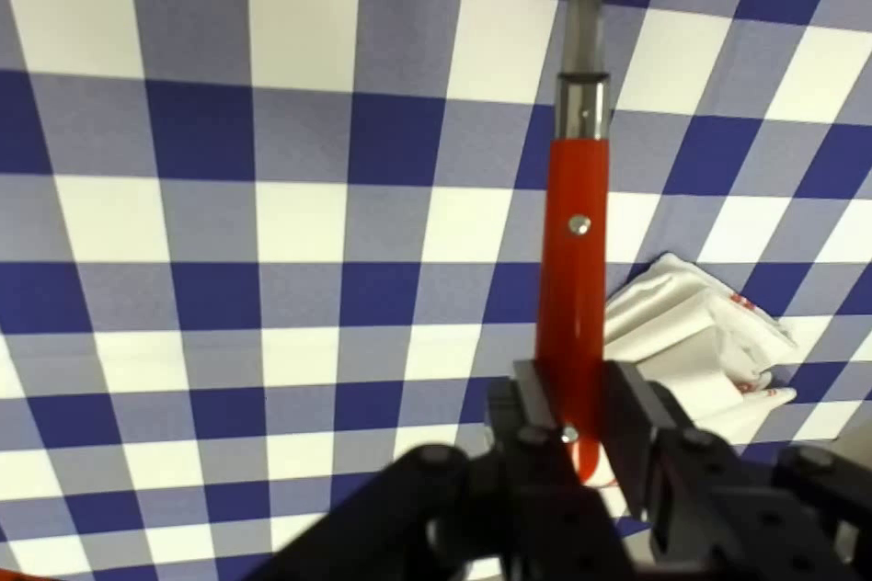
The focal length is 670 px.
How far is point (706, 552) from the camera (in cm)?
10.5
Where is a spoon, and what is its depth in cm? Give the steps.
Location: (573, 276)
Edges: (543, 237), (606, 241)
Span in the image = √((606 - 543)² + (241 - 237)²) = 63 px
Actual span ≈ 1.5 cm
Depth = focal length × actual span / span in the image = 670 × 1.5 / 63 = 16.0 cm
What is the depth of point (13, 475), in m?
0.397
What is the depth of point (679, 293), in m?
0.386
